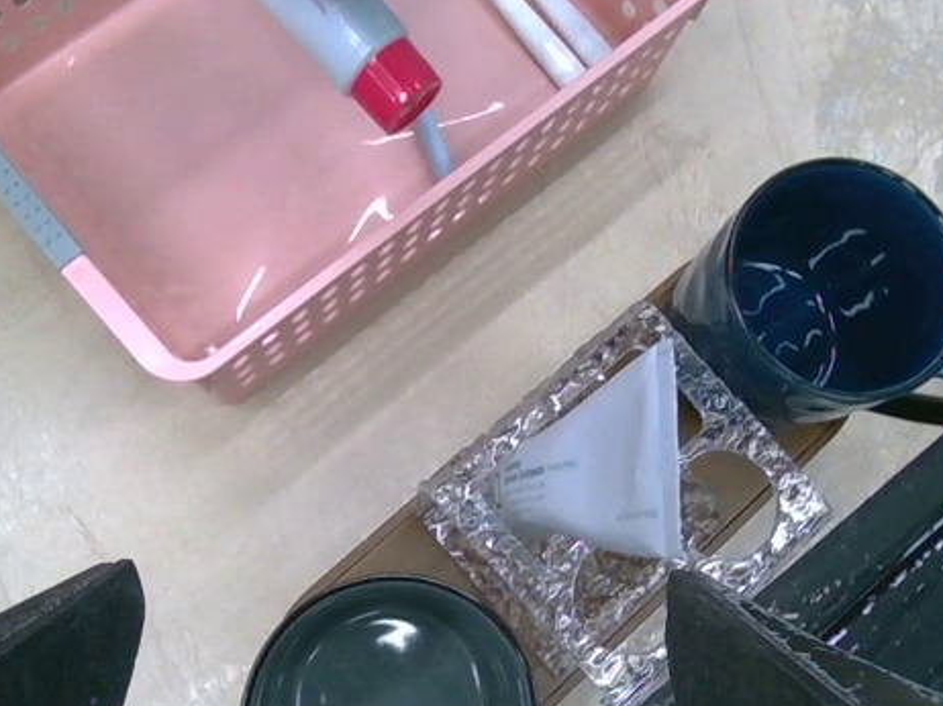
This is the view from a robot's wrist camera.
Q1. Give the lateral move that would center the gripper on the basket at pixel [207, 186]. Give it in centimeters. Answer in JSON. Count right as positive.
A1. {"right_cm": -10.4}

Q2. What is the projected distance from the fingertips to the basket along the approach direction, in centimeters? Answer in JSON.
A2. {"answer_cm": 28.2}

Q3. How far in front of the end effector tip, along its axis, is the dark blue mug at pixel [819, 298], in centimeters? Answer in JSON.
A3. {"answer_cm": 22.0}

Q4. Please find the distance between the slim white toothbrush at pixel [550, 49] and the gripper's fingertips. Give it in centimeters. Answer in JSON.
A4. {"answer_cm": 35.8}

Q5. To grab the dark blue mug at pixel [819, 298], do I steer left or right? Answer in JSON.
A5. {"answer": "right"}

